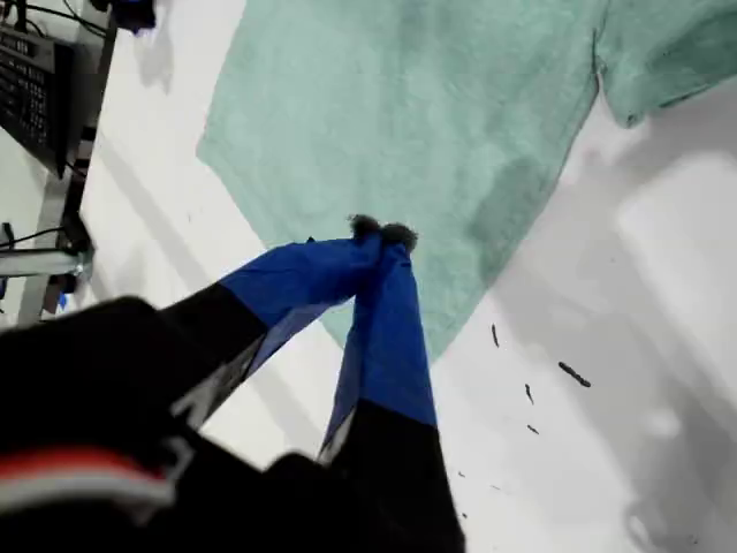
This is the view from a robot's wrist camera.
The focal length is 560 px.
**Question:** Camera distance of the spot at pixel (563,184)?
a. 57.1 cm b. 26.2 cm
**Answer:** b. 26.2 cm

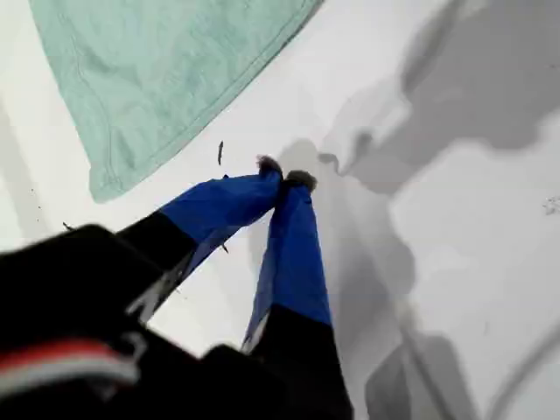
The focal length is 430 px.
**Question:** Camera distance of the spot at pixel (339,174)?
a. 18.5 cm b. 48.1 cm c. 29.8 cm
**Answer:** a. 18.5 cm

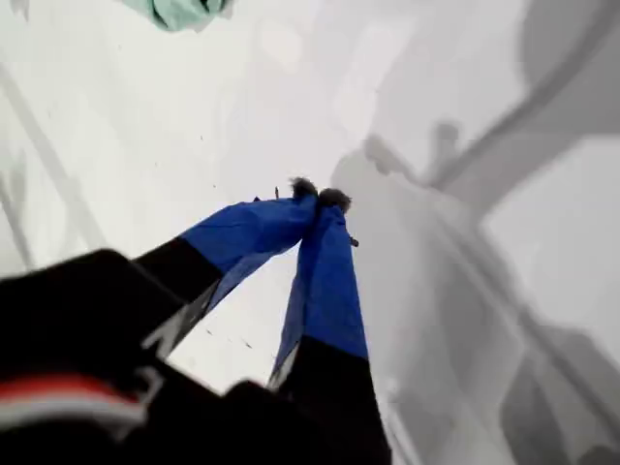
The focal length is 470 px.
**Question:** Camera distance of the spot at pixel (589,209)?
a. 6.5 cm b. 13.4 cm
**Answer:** b. 13.4 cm

